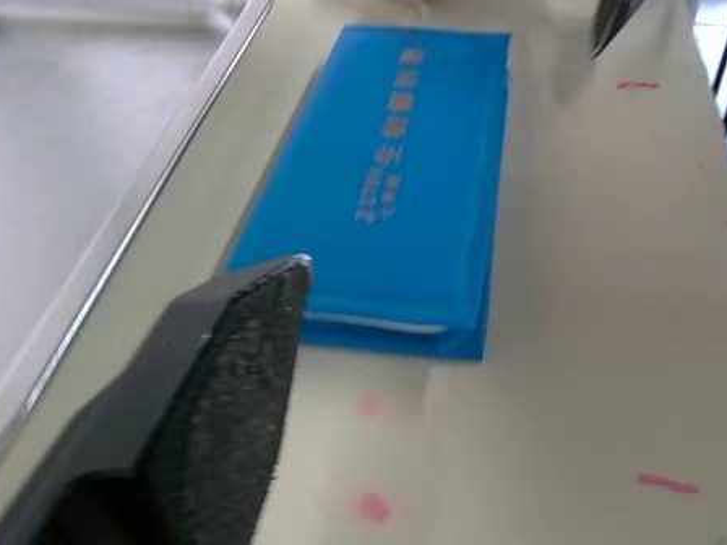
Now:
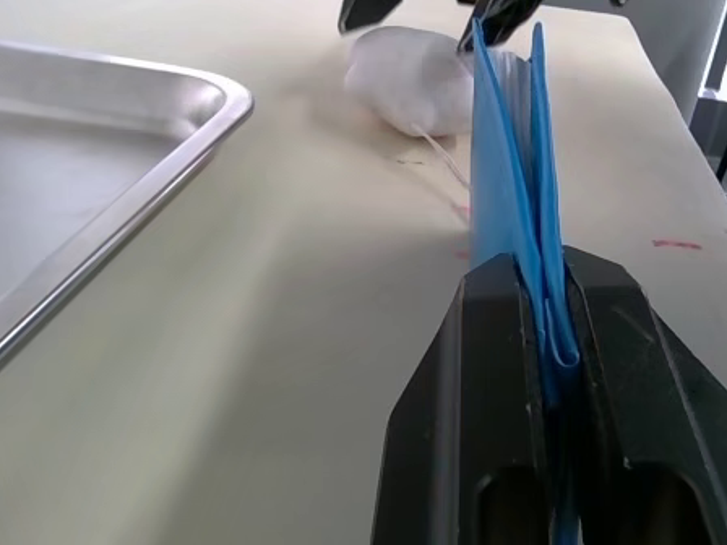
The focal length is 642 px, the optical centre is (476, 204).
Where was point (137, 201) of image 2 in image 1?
[198, 97]
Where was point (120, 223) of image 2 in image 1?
[190, 116]
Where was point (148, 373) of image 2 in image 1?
[232, 223]
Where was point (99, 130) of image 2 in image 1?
[150, 28]
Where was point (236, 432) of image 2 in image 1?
hidden
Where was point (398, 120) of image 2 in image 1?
out of view
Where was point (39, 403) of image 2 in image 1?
[166, 248]
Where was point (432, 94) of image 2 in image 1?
out of view
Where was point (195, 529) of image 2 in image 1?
hidden
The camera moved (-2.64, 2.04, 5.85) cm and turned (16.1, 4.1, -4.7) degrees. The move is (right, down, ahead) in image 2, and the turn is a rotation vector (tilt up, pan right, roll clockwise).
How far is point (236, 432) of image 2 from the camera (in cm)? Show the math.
Same point in image 1: hidden, so can't triangulate
Estimated depth ≈ 15.8 cm
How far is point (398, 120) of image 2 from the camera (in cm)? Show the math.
Same point in image 1: out of view, so can't triangulate
Estimated depth ≈ 31.3 cm
